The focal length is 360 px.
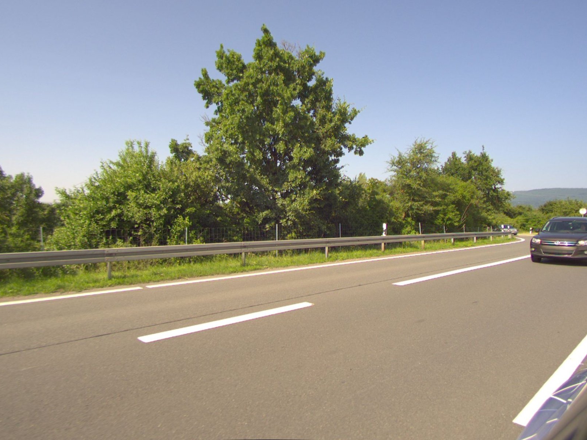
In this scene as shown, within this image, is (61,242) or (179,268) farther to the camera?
(61,242)

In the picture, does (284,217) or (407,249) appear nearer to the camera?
(284,217)

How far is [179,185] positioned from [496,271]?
10091 mm

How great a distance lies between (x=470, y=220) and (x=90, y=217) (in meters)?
29.2

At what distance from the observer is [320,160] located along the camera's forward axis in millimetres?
15534

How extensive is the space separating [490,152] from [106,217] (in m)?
44.2

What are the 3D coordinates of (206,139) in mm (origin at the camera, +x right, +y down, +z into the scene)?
(-3868, -3414, 15881)

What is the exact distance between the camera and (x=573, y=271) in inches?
435

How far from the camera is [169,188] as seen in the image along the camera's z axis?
471 inches

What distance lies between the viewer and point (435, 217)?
2654cm

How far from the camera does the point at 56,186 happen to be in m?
12.4

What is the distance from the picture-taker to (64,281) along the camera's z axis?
7968mm

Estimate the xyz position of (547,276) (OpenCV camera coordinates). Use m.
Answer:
(6.67, 1.42, 10.07)

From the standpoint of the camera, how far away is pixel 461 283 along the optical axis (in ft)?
28.6

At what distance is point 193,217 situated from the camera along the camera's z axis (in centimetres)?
1302

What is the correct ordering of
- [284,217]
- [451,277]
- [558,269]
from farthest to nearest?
[284,217], [558,269], [451,277]

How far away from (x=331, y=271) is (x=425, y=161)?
1777cm

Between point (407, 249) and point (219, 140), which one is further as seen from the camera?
point (407, 249)

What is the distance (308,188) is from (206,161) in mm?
4292

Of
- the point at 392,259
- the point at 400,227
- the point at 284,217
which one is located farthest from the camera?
the point at 400,227

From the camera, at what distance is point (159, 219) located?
11756 mm

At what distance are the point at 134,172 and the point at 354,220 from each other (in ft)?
39.7

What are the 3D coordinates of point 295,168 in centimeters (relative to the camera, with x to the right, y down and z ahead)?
(8, -208, 1513)
